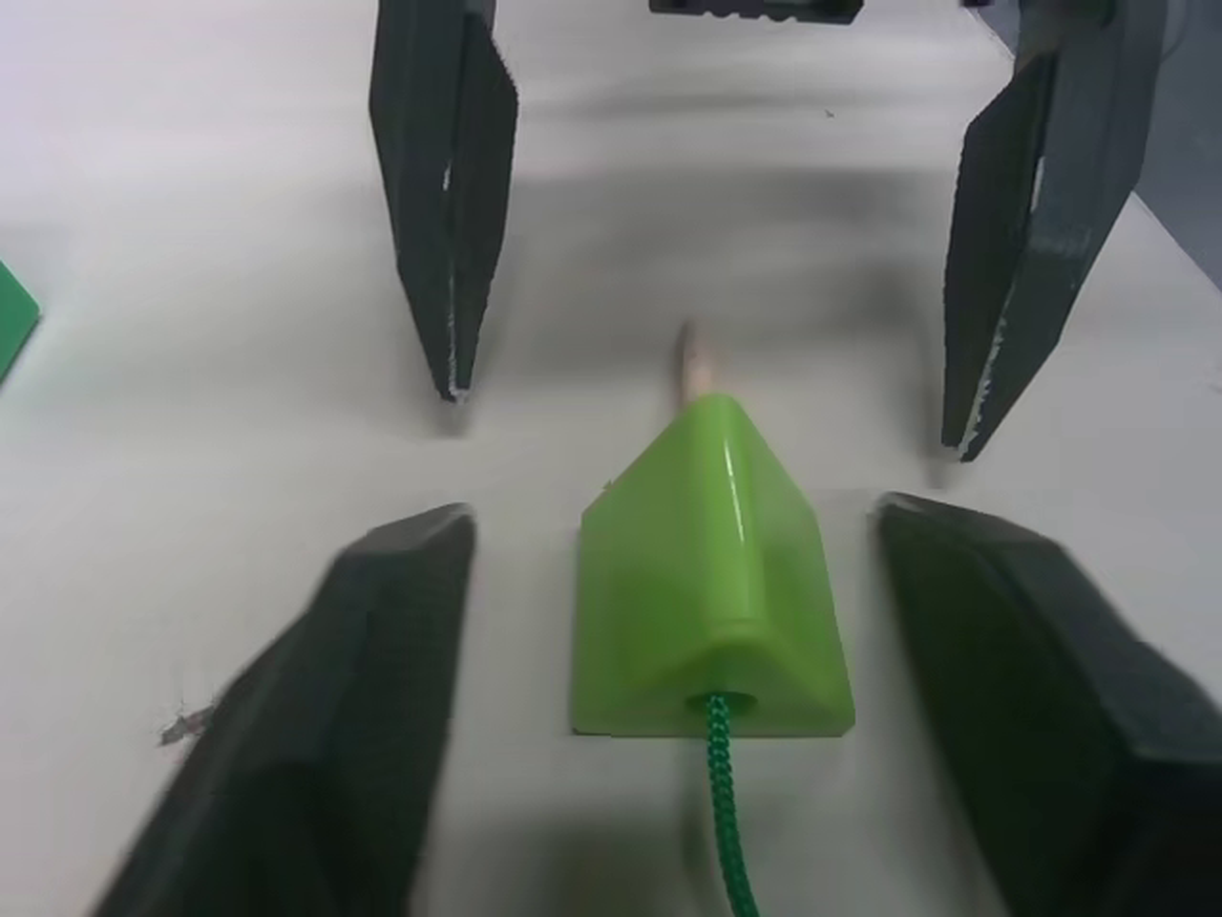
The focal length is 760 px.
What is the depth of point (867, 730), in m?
0.088
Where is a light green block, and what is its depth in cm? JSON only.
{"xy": [707, 572], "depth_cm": 7.6}
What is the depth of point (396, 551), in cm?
7.9
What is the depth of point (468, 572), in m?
0.099
